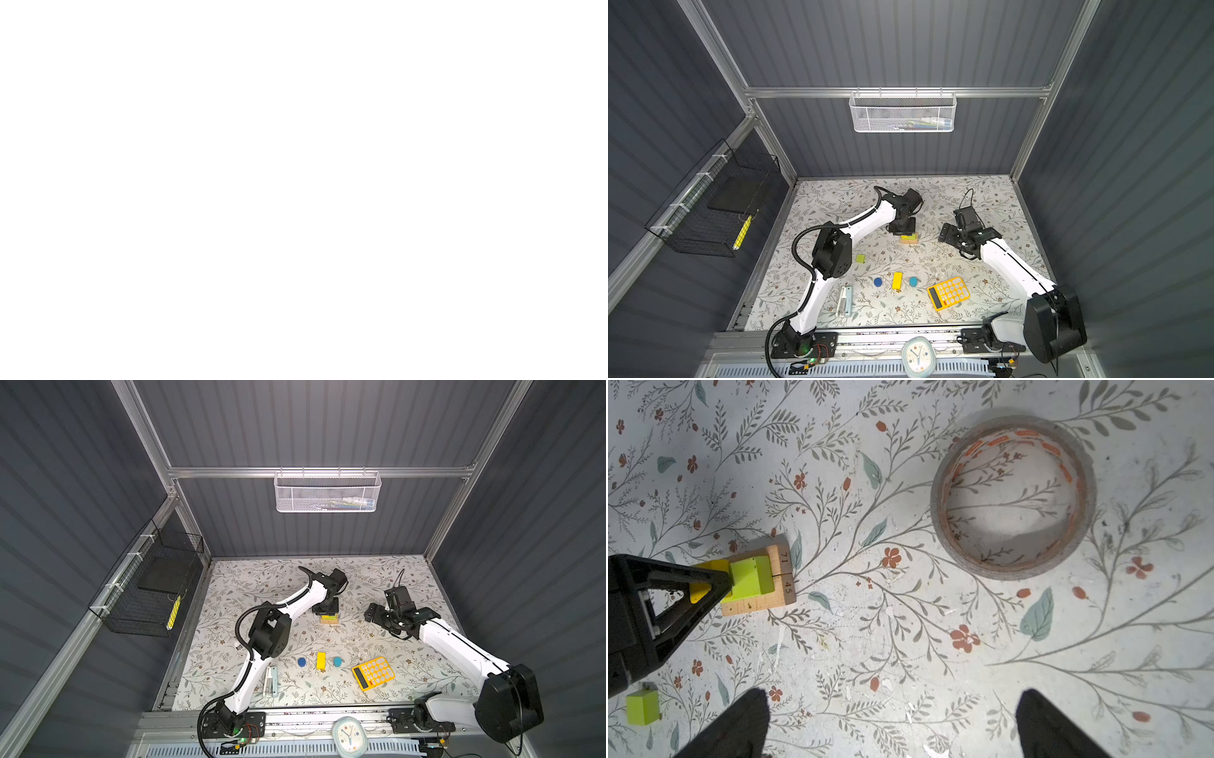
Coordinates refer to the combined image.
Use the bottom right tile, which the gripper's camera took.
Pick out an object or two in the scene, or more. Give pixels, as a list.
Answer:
- tape roll (1009,567)

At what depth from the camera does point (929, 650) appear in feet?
0.689

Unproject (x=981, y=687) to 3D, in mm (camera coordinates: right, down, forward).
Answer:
(47, 75, 201)

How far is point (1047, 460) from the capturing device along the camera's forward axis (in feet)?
0.585

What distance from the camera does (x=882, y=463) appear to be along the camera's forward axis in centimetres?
21.1

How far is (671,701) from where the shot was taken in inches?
11.82

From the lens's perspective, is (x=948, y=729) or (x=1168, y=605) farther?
(x=948, y=729)

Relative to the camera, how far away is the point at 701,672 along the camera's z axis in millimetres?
283

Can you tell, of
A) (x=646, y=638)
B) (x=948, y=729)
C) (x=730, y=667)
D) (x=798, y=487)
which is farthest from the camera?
(x=730, y=667)

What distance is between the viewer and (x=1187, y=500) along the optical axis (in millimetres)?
161

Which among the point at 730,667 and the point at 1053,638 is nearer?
the point at 1053,638

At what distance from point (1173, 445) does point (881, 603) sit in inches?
7.90

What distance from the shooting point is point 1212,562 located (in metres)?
0.160

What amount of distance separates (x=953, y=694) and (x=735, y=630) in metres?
0.211

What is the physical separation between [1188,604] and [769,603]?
0.282m

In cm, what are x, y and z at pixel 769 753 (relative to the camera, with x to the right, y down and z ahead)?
(-13.1, 15.9, 26.2)

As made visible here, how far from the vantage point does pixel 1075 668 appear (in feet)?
0.601

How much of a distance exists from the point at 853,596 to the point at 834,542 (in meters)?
0.045
